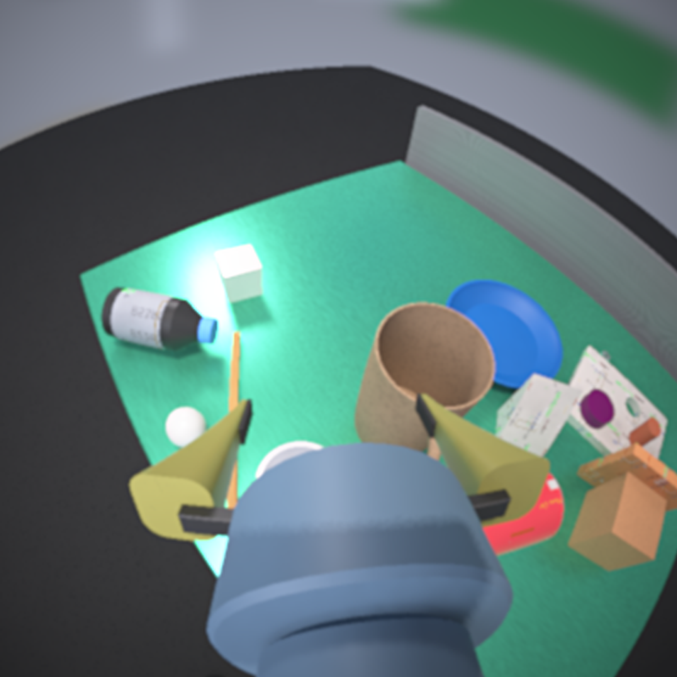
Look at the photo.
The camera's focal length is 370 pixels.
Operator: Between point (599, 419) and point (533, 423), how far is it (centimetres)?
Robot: around 11 cm
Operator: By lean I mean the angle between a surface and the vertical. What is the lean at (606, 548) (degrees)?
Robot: around 0 degrees
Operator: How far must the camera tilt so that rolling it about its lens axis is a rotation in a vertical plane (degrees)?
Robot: around 53 degrees
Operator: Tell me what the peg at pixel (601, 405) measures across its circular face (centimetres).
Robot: around 5 cm
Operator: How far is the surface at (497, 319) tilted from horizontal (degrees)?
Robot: around 0 degrees
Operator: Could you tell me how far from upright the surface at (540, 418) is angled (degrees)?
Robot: around 29 degrees
